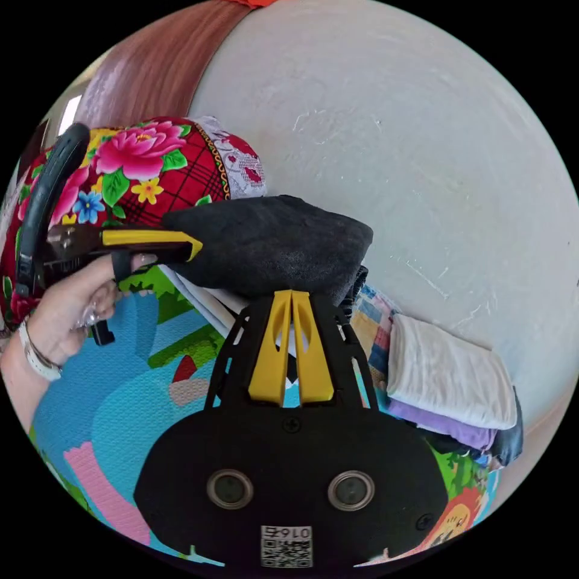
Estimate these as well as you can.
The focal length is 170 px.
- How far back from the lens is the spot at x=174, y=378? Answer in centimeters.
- 16.9 centimeters.
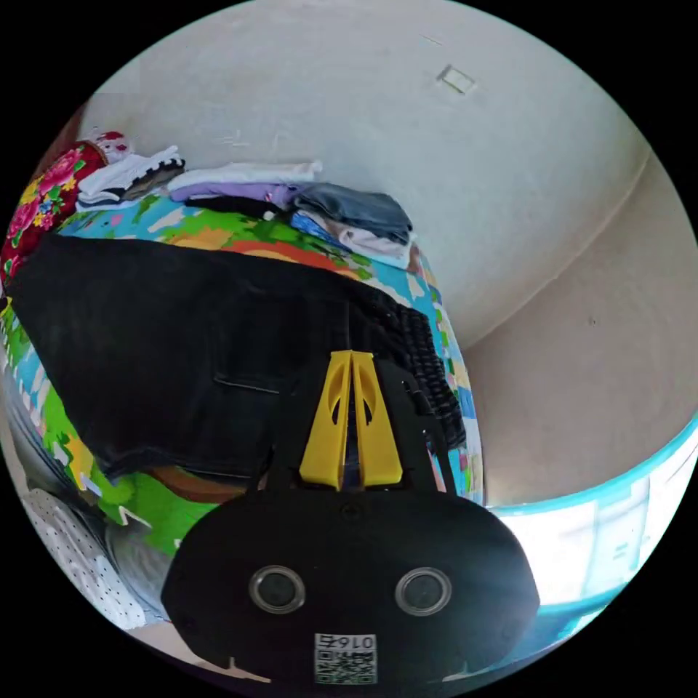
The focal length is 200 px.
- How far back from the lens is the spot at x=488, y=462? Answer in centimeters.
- 100.7 centimeters.
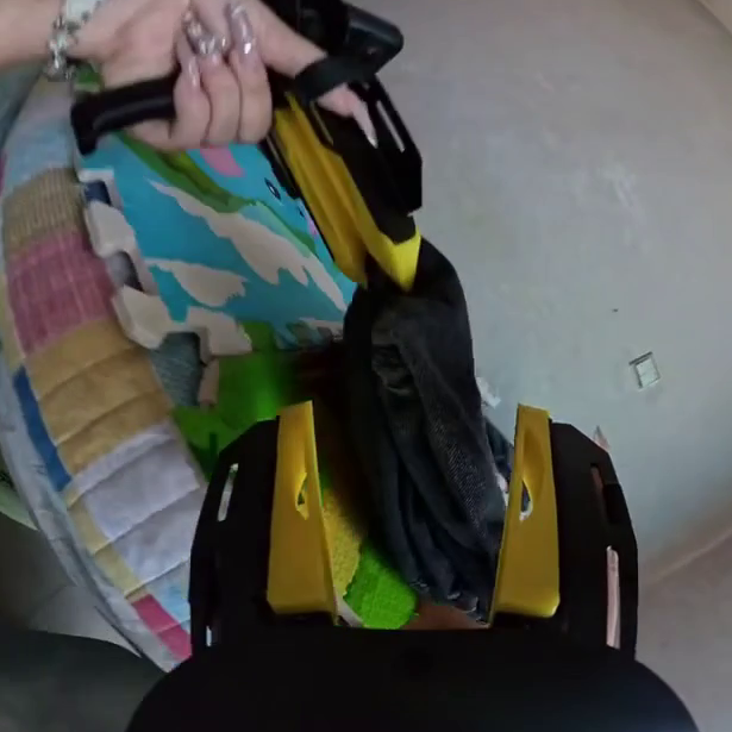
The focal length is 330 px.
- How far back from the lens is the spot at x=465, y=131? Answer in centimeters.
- 92.7 centimeters.
